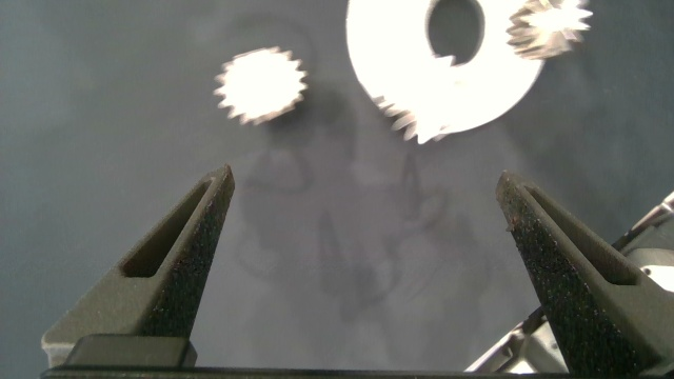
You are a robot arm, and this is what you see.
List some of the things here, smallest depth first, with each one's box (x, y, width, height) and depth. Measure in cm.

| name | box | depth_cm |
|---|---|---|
| white gear | [214, 46, 92, 79] | 20.8 |
| silver metal object | [508, 0, 84, 59] | 21.2 |
| white ring | [346, 0, 197, 136] | 23.3 |
| white gear | [374, 56, 83, 87] | 24.3 |

